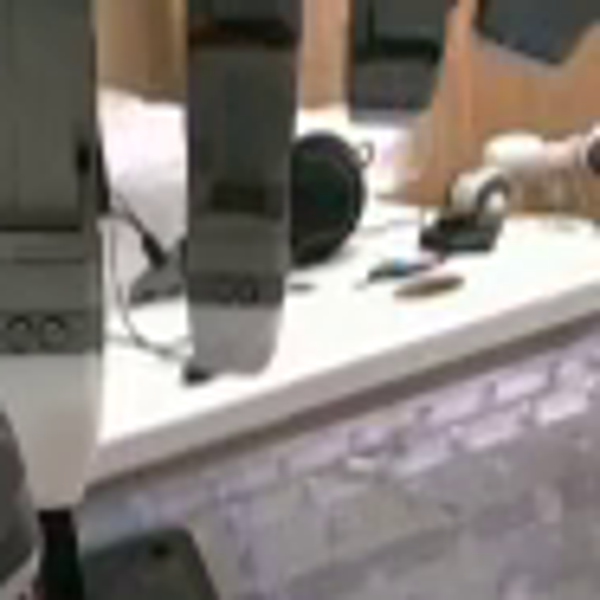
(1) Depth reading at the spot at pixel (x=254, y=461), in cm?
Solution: 29.8 cm
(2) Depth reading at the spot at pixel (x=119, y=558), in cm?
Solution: 23.0 cm
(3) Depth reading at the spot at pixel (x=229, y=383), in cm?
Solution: 63.2 cm
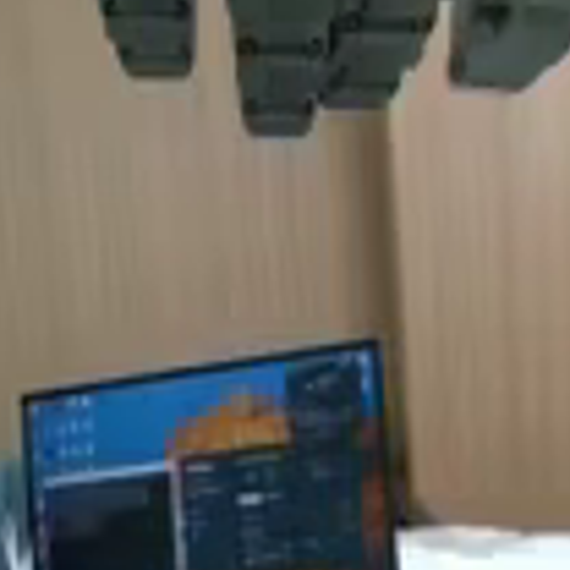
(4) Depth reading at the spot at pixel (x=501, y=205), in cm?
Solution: 265.5 cm
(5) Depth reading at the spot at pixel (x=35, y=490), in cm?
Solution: 110.0 cm
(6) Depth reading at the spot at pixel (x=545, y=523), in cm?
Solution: 264.4 cm
